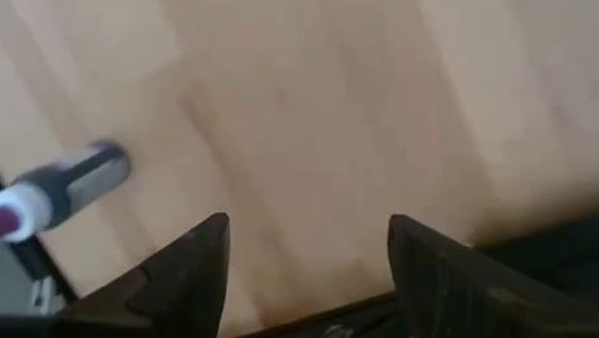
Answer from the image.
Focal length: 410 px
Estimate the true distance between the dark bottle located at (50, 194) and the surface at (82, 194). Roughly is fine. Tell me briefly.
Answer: Close to 2 centimetres.
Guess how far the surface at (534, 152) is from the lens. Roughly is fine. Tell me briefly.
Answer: Estimated at 25 centimetres.
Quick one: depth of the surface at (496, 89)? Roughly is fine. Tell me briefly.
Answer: Depth: 24 centimetres.
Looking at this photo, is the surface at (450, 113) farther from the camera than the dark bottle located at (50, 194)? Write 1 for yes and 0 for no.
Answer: 1
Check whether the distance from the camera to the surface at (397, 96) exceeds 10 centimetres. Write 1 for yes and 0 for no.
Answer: 1
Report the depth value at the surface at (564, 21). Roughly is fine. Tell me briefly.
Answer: 23 centimetres from the camera.
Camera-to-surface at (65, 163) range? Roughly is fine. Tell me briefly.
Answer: Roughly 23 centimetres.
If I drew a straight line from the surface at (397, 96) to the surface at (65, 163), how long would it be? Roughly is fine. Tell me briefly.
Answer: Close to 20 centimetres.
